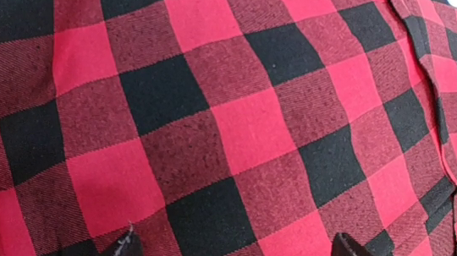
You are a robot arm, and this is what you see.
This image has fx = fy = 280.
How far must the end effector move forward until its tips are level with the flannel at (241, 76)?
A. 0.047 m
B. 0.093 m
B
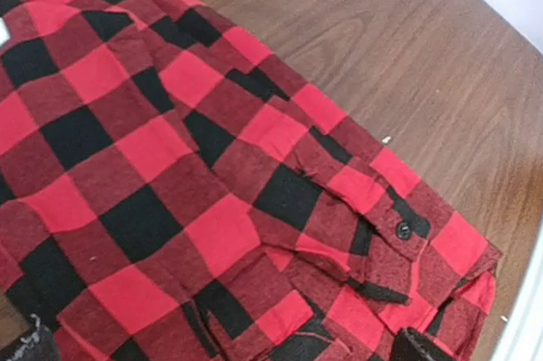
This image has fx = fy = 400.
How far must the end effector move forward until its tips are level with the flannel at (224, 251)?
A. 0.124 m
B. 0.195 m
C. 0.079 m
A
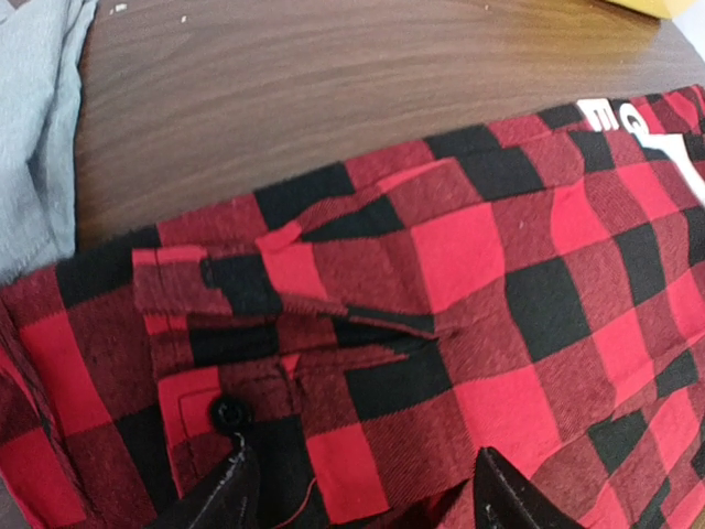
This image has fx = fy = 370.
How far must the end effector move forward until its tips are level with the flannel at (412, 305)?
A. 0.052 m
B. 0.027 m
A
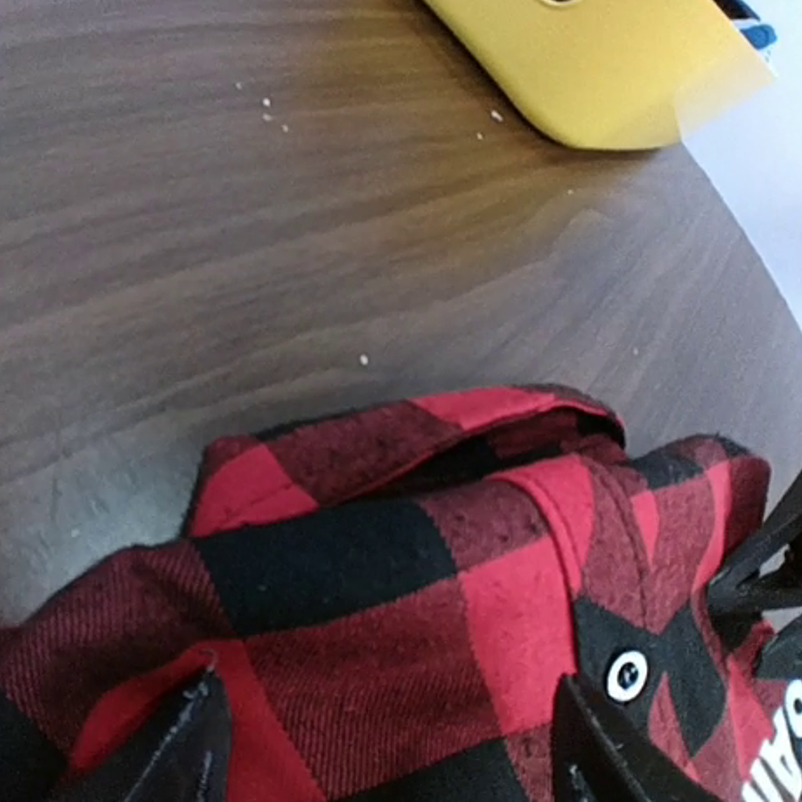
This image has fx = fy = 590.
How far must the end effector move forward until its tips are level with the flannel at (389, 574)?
0.010 m
